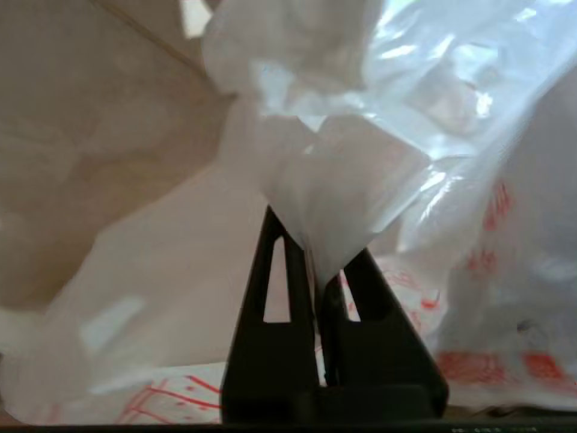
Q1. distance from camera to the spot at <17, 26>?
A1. The camera is 15.0 cm from the spot at <17, 26>.

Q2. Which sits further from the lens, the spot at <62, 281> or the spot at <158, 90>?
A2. It would be the spot at <62, 281>.

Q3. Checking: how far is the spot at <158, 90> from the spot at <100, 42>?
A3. The distance is about 3.3 cm.

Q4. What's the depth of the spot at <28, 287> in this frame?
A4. The depth is 24.4 cm.

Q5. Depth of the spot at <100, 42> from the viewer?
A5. About 16.6 cm.

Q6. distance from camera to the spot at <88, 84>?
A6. I'd estimate 17.5 cm.

